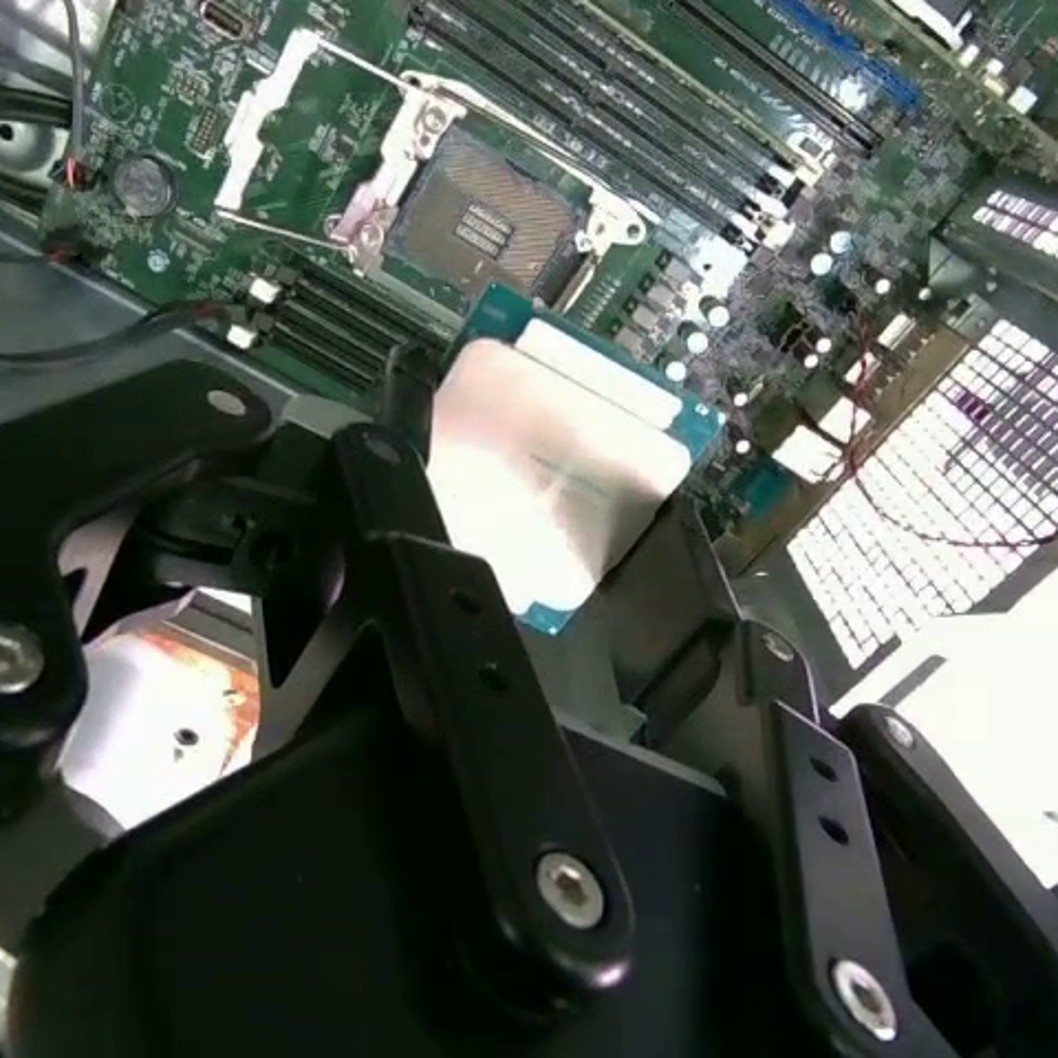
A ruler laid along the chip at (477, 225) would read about seven centimetres.
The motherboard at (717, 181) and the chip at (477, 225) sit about nine centimetres from each other.
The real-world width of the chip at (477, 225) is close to five centimetres.
